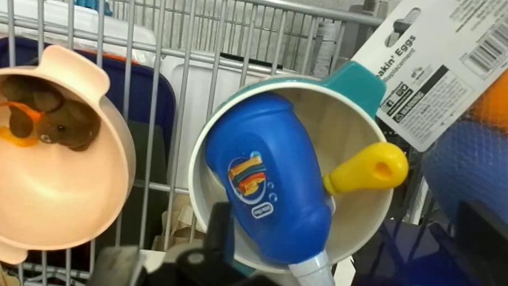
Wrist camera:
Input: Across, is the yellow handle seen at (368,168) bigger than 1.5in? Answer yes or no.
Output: No.
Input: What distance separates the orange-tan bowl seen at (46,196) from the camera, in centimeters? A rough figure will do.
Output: Approximately 31cm.
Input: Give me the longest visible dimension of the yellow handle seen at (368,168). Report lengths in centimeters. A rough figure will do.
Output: close to 5cm
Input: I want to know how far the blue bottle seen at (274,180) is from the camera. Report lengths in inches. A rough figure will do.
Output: The blue bottle seen at (274,180) sits about 9in away.
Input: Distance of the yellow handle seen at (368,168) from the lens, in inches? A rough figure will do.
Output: 9in, roughly.
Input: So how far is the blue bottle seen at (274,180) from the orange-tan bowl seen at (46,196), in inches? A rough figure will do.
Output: Around 7in, point to point.
